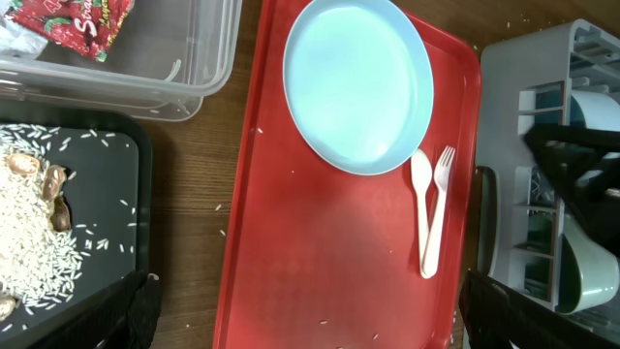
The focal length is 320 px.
Can you confirm the white fork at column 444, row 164 lies to the right of the end effector? Yes or no? yes
Looking at the gripper, is the red tray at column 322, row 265 off to its left or its right? right
how far ahead along the gripper direction is the white spoon at column 420, row 164
[cm] Digits only. 26.7
What's the along-axis gap between the gripper tips and the white fork in cm? Digits only. 28.5
need to line the fingers up with the white spoon at column 420, row 164, which way, left or right? right
